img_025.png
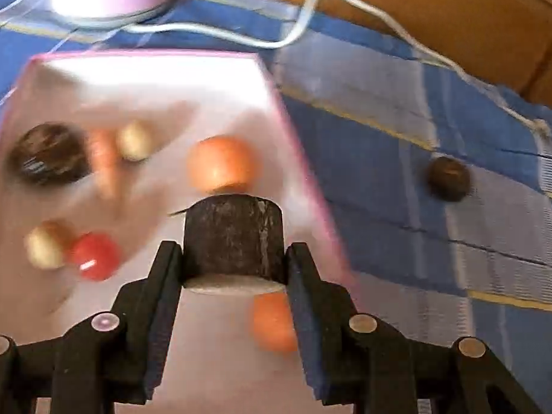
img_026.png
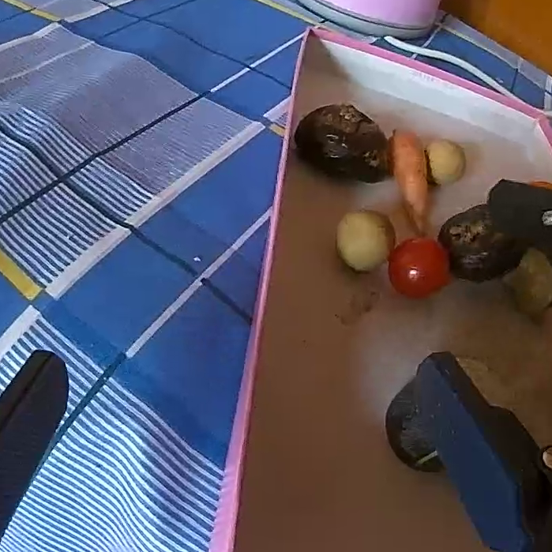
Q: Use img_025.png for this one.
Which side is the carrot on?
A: Left.
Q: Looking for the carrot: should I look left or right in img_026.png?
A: Right.
